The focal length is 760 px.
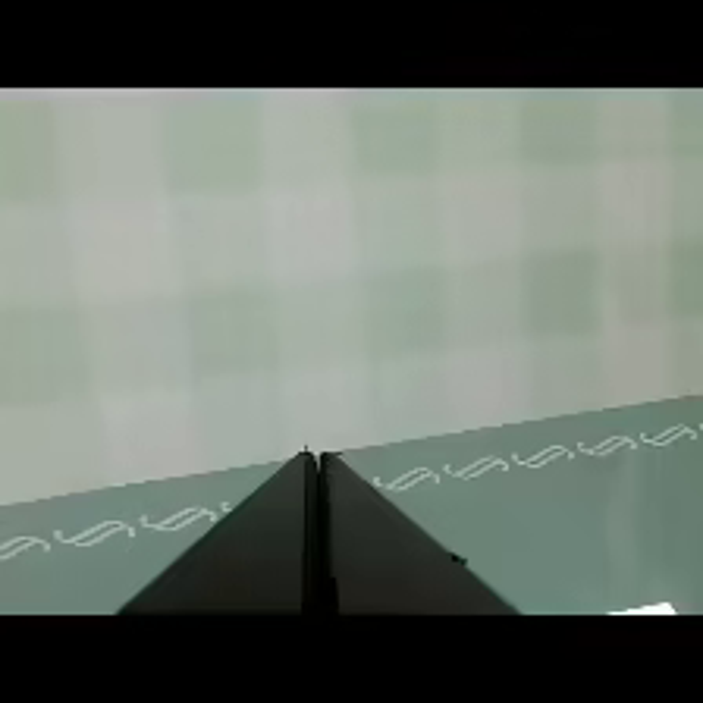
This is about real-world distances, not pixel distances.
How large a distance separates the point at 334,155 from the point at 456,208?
6.2 centimetres

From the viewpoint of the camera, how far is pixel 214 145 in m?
0.31

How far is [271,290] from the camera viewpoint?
0.33m

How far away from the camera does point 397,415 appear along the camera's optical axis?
34.9 centimetres

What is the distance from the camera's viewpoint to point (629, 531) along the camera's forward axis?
15.25 inches

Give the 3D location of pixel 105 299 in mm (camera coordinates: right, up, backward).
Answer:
(-92, 26, -311)

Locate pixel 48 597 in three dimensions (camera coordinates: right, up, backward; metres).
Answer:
(-0.119, -0.100, -0.320)

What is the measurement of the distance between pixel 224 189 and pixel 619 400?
0.22 metres

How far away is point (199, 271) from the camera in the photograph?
319 millimetres

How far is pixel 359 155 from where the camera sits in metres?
0.33

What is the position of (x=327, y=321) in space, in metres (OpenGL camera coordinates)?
(0.000, 0.019, -0.336)

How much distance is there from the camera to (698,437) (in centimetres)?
39.1

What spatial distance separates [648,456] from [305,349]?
0.19 metres

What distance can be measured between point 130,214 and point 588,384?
0.754 ft

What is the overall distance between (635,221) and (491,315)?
0.288 feet

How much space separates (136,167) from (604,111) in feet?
0.71

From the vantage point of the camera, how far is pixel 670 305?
1.239ft

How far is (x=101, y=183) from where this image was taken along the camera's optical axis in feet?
1.00
